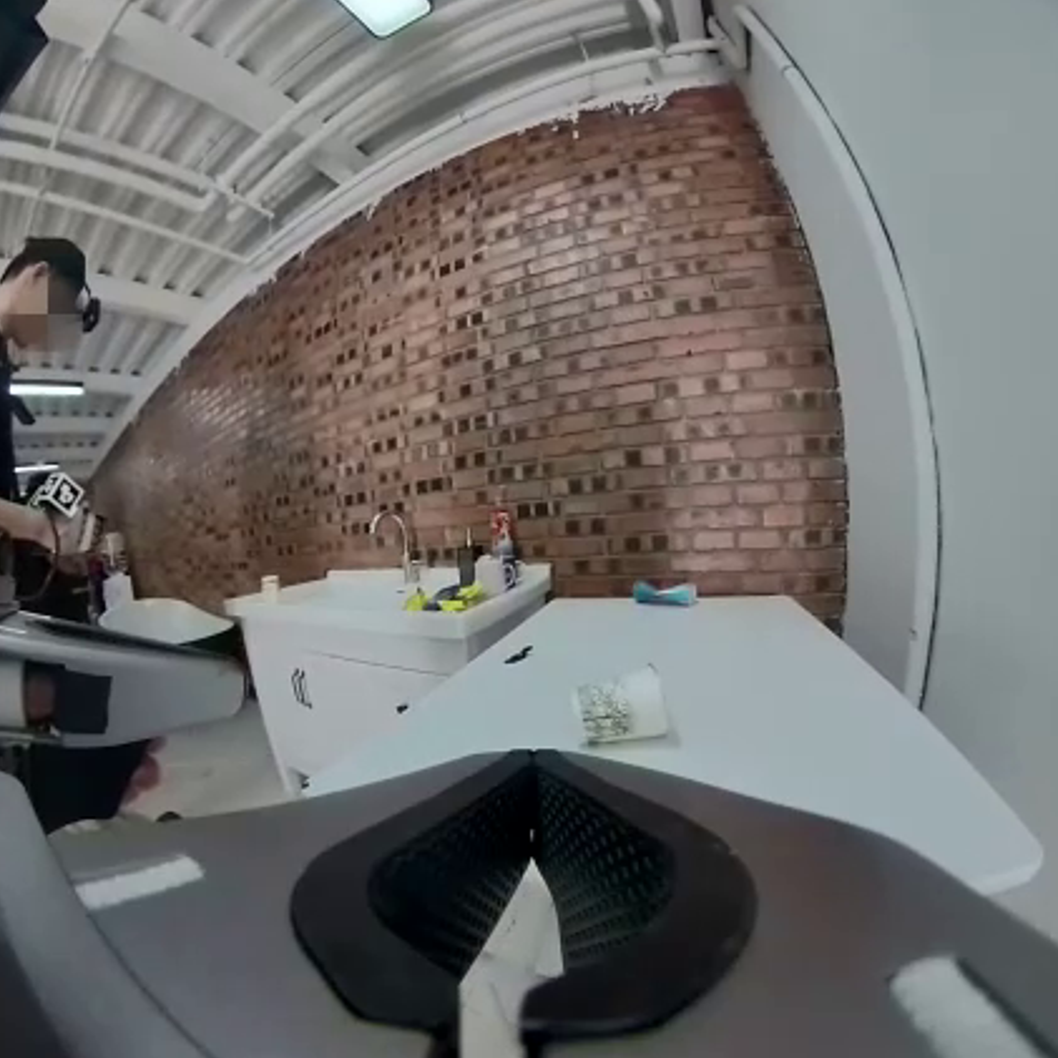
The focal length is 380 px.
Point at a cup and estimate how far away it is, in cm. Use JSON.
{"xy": [624, 707], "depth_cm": 32.2}
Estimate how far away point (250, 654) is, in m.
1.138
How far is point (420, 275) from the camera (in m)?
1.157
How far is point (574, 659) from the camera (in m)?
0.575
